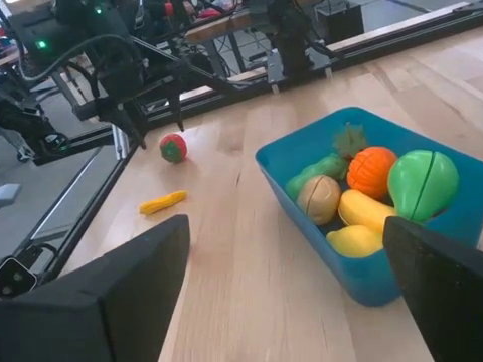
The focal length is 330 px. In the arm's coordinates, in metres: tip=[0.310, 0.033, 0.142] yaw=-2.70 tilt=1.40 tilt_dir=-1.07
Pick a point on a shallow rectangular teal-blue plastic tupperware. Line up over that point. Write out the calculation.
Shallow rectangular teal-blue plastic tupperware: pixel (363, 275)
Spot straight below the gripper: below the image
Gap right in the image ~ 0.025 m
Gap up in the image ~ 0.067 m
Image right, in the arm's axes = (cos(yaw), sin(yaw)) = (cos(-2.70), sin(-2.70)) = (-0.904, -0.427)
Image up, in the arm's axes = (-sin(yaw), cos(yaw)) = (0.427, -0.904)
Move = gap right * image right + gap up * image up = 0.025 * (-0.904, -0.427) + 0.067 * (0.427, -0.904) = (0.006, -0.071) m
Target = tip + move = (0.310, 0.033) + (0.006, -0.071) = (0.316, -0.038) m
Length of the move = sqrt(0.006**2 + (-0.071)**2) = 0.071 m
Lined up to begin with (within 0.02 m)? 0.071 >= 0.02, so no
